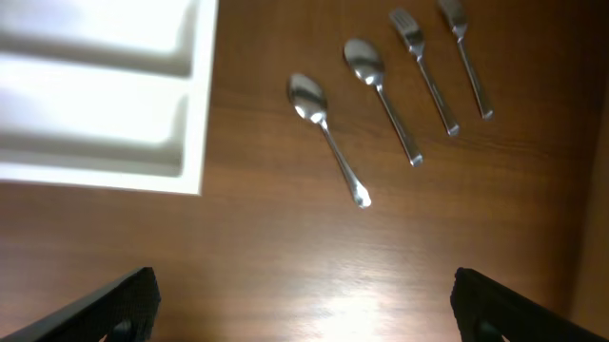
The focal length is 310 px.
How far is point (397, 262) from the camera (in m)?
0.43
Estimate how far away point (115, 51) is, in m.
0.34
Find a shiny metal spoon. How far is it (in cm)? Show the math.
Location: (305, 93)
Edges: (295, 74), (367, 206)
Apparent size = sqrt((367 - 295)^2 + (206 - 74)^2) = 150 px
Actual size: about 19.6 cm
Distance from the camera = focal length * actual size / apparent size = 310 * 19.6 / 150 = 40.5 cm
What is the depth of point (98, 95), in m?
0.34
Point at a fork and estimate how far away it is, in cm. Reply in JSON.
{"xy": [406, 27], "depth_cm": 40.9}
